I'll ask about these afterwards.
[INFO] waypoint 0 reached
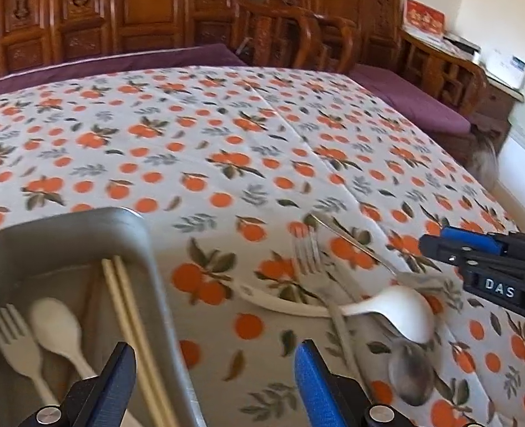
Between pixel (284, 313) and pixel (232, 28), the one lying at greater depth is pixel (232, 28).
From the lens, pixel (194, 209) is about 30.8 cm away.
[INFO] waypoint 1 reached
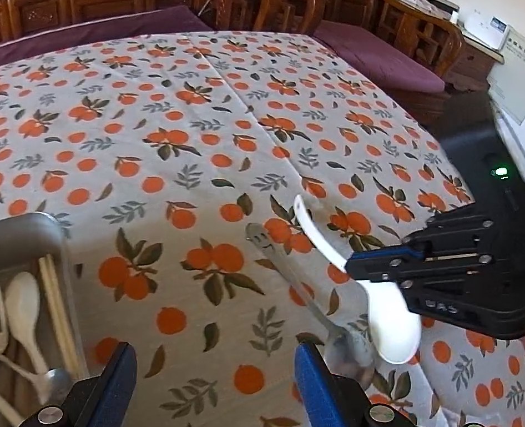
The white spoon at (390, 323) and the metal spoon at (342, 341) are 4.0 cm apart.
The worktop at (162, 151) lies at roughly 33.9 cm from the camera.
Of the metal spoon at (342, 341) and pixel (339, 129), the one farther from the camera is pixel (339, 129).
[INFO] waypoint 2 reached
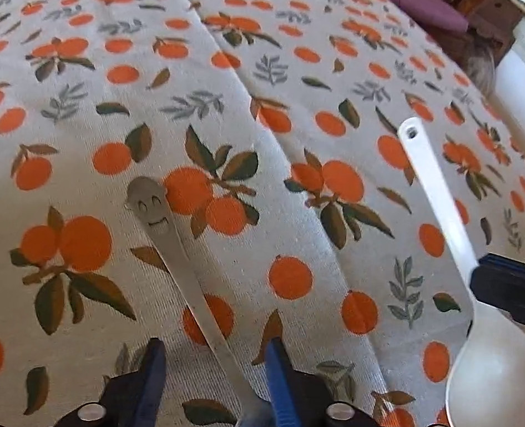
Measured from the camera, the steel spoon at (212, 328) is 13.1 cm away.
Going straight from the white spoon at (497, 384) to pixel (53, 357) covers 20.0 cm.
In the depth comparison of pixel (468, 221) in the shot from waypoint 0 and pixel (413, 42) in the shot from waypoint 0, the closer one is pixel (468, 221) in the shot from waypoint 0.
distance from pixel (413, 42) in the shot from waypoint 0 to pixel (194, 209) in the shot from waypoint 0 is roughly 153.9 cm
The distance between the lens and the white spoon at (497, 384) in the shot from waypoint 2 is 11.9 cm.
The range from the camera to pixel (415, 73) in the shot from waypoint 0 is 139.3 cm.
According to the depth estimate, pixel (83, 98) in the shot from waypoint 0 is 47.6 cm from the camera.
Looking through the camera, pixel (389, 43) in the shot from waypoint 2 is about 30.8 cm away.
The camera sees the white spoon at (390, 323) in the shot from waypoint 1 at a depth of 22.2 cm.
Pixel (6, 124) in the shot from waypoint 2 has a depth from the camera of 15.7 cm.
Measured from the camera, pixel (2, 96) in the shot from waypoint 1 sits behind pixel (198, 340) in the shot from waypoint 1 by 16.6 cm.
